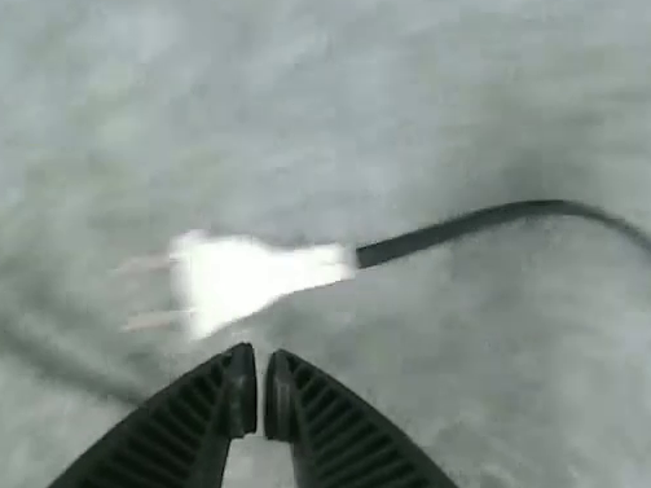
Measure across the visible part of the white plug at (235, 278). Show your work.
Real size ≈ 2.3 cm
Edges: (218, 236), (250, 313)
Size in pixels = √((250 − 218)² + (313 − 236)²) = 83 px
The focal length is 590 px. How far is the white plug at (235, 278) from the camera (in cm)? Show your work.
Depth = focal length × real size ÷ size in pixels = 590 × 2.3 ÷ 83 = 16.3 cm
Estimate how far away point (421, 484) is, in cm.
9.1
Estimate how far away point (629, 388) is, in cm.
19.6
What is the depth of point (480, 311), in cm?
17.1
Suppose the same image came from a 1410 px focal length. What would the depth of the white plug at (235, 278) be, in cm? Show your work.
Depth = focal length × real size ÷ size in pixels = 1410 × 2.3 ÷ 83 = 39.1 cm
